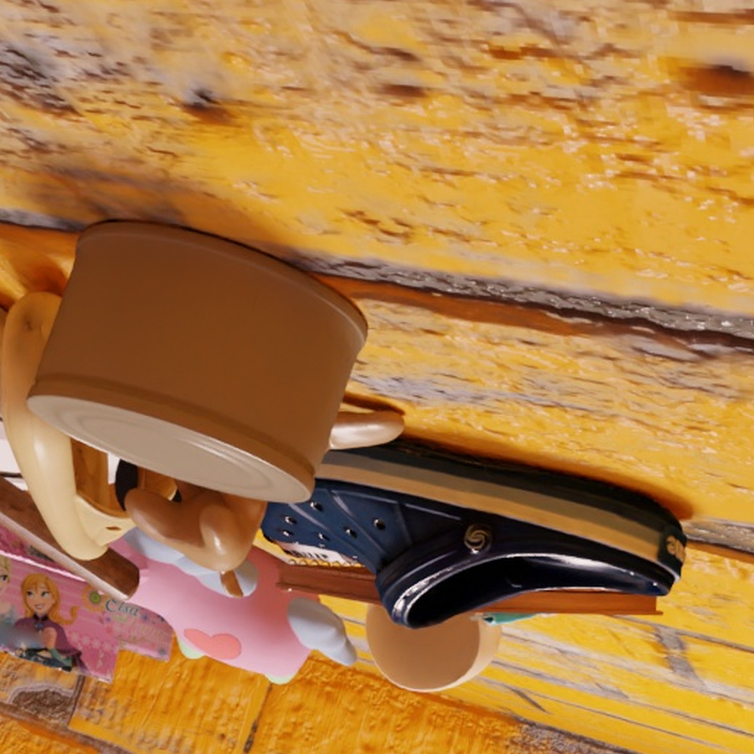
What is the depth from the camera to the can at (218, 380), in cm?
55.9
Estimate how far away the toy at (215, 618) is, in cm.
103.0
